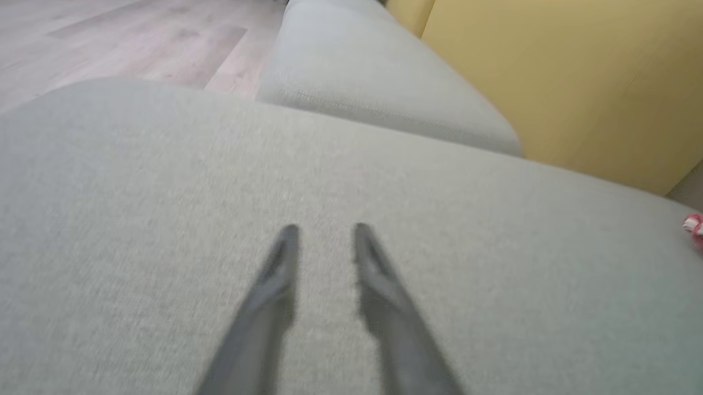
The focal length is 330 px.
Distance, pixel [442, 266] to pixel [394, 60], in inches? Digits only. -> 27.3
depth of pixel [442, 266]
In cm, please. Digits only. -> 24.9
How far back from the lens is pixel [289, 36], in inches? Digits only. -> 33.3
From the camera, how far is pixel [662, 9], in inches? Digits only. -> 22.4
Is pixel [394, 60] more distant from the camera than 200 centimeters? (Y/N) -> N
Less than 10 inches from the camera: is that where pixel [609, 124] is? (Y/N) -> N
